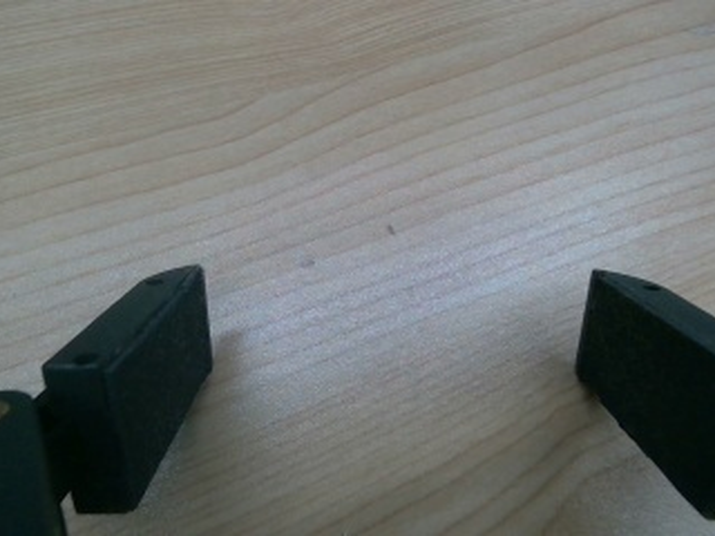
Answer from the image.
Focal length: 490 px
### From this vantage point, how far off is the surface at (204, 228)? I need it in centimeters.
12.1 centimeters

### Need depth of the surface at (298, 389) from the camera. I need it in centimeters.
10.4 centimeters

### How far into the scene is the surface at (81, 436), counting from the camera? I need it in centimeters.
5.9 centimeters

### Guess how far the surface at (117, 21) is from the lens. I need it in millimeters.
156 millimeters

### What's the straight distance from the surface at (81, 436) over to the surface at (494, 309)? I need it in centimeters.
8.6 centimeters

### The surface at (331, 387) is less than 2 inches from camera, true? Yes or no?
no

